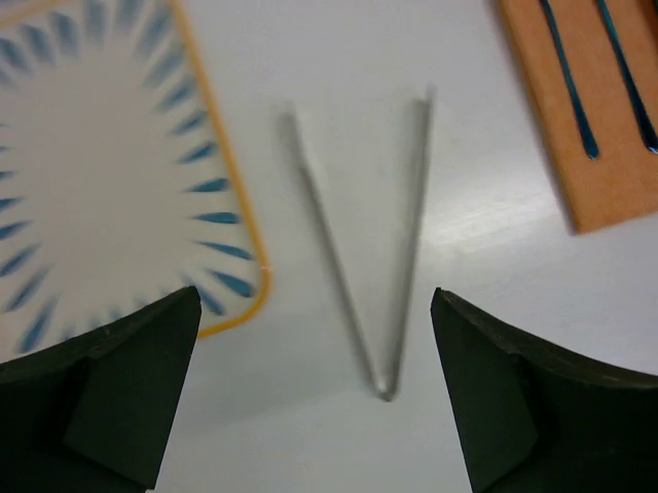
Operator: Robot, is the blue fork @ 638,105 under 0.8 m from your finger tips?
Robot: Yes.
